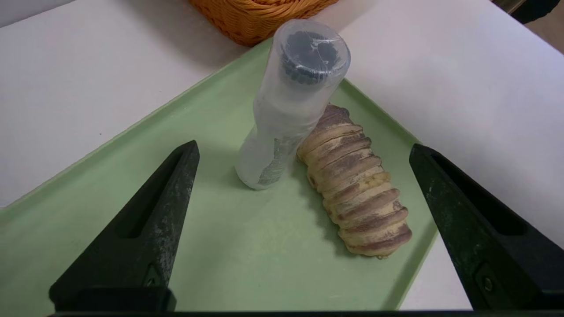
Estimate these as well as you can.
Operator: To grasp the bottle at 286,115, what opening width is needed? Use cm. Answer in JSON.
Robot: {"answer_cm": 3.8}
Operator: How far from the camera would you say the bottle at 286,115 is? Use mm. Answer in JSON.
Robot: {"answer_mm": 152}
